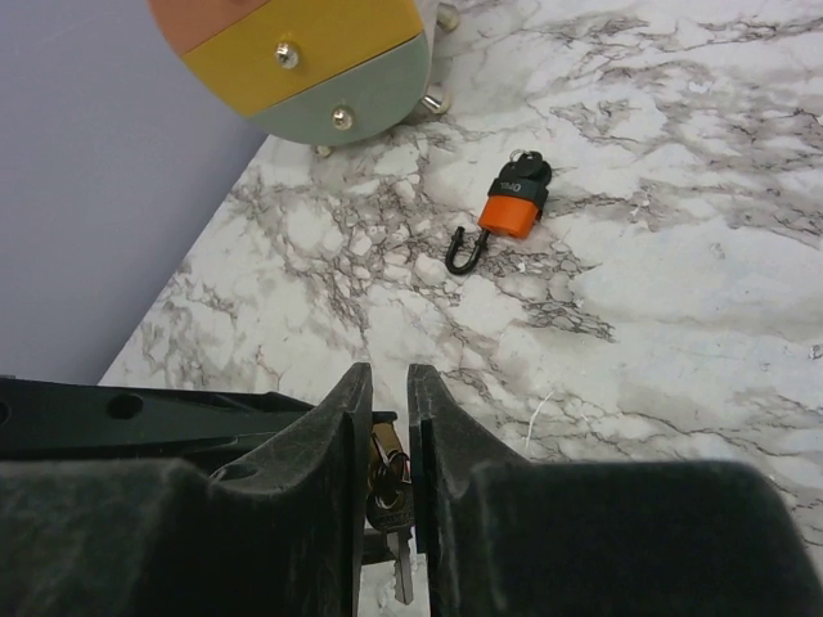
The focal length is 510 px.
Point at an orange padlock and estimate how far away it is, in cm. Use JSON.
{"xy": [518, 193], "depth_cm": 38.0}
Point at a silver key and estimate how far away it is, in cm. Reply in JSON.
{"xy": [399, 540], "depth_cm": 14.1}
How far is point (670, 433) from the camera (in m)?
0.283
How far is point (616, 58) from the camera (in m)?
0.416
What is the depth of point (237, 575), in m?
0.042
